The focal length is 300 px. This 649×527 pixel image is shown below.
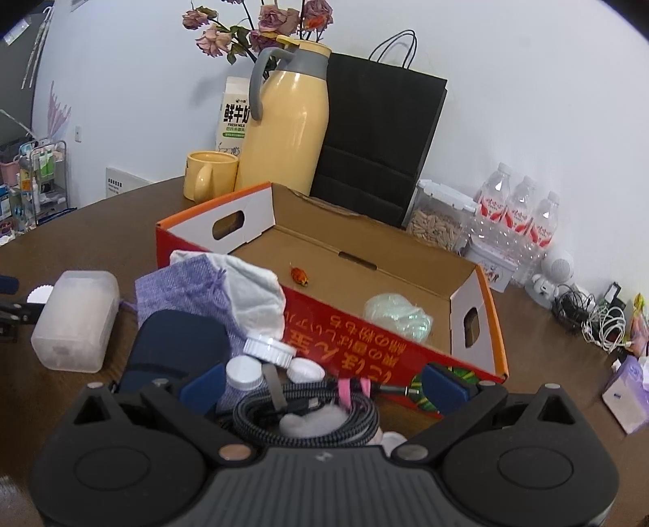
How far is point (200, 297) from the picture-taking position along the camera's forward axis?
22.6 centimetres

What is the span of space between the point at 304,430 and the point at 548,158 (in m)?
0.679

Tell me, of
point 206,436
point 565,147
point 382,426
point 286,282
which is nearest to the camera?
point 206,436

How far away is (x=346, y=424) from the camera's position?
6.21 inches

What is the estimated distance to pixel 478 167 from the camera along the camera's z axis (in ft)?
1.781

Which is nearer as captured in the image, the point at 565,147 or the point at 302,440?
the point at 302,440

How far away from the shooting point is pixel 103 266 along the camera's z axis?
28.1 centimetres

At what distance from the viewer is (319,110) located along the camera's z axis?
0.430 metres

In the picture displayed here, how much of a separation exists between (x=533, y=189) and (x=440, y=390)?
23.30 inches

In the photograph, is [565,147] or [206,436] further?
[565,147]

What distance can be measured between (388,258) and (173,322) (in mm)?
304

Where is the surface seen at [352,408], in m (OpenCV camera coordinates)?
(0.017, 0.070, 0.174)

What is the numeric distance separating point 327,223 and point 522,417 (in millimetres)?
391

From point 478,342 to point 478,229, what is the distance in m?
0.368

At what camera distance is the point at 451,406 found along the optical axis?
0.333 feet

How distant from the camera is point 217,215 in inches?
12.68

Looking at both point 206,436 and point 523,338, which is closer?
point 206,436

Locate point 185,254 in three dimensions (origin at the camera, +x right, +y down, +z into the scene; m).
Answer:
(-0.113, -0.031, 0.228)

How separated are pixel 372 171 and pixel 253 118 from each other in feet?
0.791

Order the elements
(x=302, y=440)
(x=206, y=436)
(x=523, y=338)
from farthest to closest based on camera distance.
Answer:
1. (x=523, y=338)
2. (x=302, y=440)
3. (x=206, y=436)

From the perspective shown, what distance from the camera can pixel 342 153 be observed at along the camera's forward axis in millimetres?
542

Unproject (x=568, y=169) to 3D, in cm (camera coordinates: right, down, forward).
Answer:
(52.4, -26.5, 44.7)

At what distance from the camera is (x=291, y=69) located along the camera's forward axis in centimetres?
38.4
